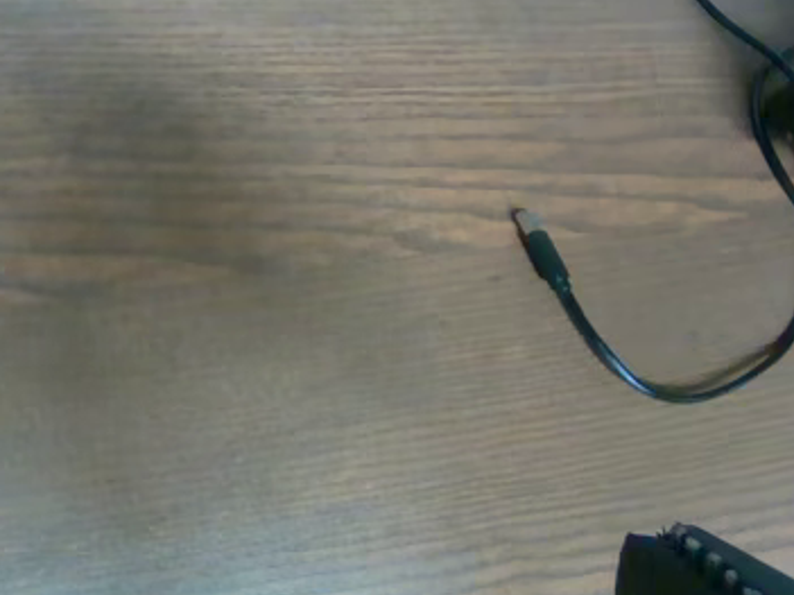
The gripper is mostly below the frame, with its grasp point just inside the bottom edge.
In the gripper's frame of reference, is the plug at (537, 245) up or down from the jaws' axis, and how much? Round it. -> down: 6 centimeters
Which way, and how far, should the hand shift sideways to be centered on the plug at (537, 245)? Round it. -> right: 12 centimeters
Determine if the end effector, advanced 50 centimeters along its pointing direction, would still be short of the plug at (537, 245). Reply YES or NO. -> NO
